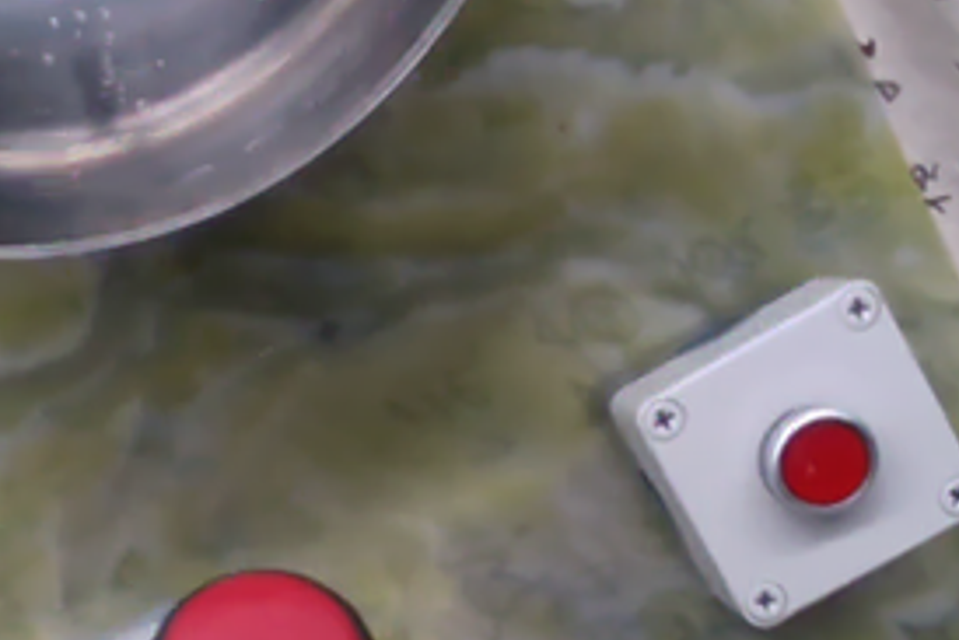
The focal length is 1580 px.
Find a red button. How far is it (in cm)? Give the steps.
Position in the image: (824, 470)
Edge pixels: (778, 461), (873, 461)
Size in the image = 873 − 778 = 95 px
True size ≈ 2.5 cm
Depth = focal length × true size / size in the image = 1580 × 2.5 / 95 = 41.6 cm
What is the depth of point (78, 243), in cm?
38.3
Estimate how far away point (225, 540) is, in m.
0.530
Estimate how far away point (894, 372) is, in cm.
43.6
